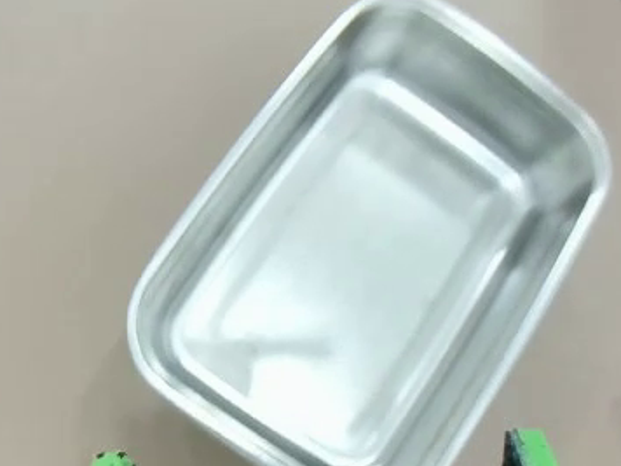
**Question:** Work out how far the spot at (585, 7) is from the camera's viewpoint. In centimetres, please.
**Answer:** about 33.9 cm

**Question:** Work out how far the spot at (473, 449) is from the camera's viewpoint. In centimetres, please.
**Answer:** about 27.0 cm

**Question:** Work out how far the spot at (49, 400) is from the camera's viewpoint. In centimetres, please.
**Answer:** about 25.1 cm

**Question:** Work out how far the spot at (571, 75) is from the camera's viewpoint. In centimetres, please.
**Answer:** about 32.5 cm

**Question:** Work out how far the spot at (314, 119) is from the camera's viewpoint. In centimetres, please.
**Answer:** about 29.6 cm

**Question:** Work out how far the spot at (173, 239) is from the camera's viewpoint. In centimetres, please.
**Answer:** about 22.2 cm

